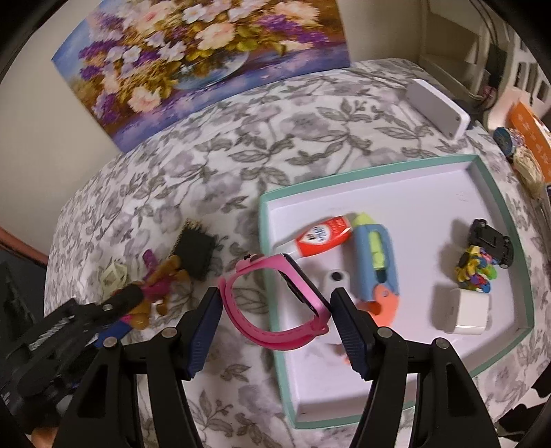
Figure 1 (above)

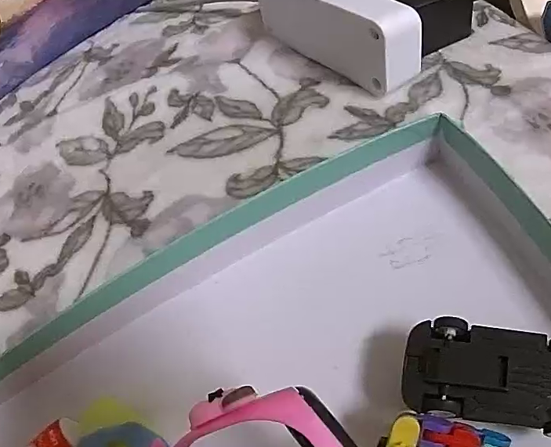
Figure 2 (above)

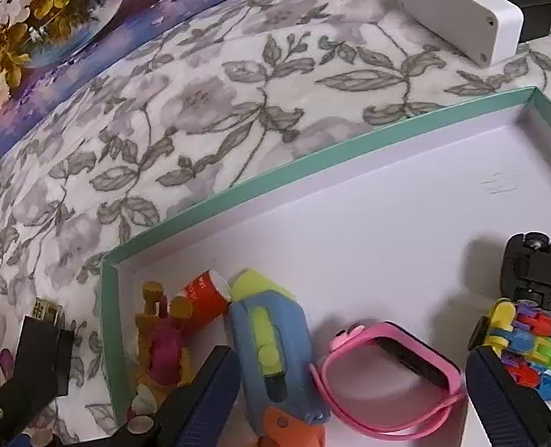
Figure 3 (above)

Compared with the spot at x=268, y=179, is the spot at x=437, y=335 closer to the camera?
yes
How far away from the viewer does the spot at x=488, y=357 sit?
8.8 cm
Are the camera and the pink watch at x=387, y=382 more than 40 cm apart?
no
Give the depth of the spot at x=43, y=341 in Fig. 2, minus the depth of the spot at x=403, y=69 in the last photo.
-3.9 cm
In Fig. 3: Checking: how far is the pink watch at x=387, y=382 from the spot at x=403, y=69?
21.4 cm
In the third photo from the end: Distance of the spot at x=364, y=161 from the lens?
23.3 cm
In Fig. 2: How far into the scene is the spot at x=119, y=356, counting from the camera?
21.2 cm
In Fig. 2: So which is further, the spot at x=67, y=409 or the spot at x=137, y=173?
the spot at x=137, y=173
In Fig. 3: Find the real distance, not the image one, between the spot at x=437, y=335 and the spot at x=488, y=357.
7.6 cm
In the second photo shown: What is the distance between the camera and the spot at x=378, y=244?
21.2 cm
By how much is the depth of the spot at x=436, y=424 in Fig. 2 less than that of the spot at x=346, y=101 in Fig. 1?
14.1 cm
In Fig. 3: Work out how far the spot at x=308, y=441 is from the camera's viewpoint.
14.1 cm
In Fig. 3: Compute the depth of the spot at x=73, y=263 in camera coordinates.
27.6 cm
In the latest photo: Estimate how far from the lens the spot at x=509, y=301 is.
13.0 cm
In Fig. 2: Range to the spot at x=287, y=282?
21.2 cm
